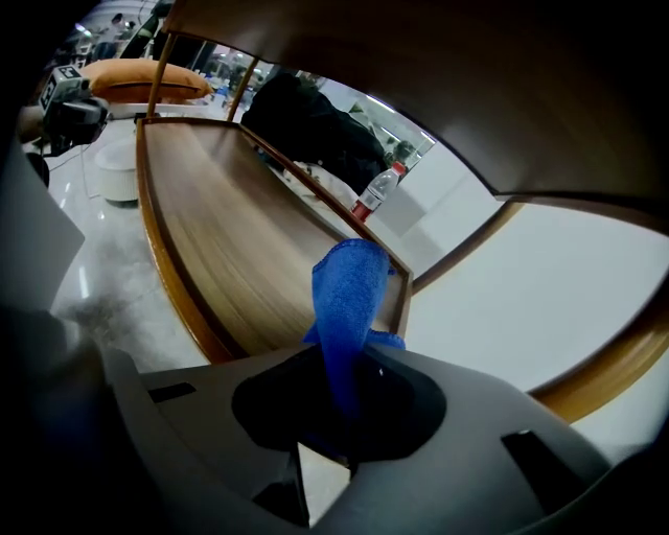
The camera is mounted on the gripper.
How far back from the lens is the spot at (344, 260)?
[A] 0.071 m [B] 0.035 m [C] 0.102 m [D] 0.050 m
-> C
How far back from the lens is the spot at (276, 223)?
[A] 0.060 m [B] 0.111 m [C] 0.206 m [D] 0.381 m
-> C
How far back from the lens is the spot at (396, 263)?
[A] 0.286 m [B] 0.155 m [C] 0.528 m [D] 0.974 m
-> A
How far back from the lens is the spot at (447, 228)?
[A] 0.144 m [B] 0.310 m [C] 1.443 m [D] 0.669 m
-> B
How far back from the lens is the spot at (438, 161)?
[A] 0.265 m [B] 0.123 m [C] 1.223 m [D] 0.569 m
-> A
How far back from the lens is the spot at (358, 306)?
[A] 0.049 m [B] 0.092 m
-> B
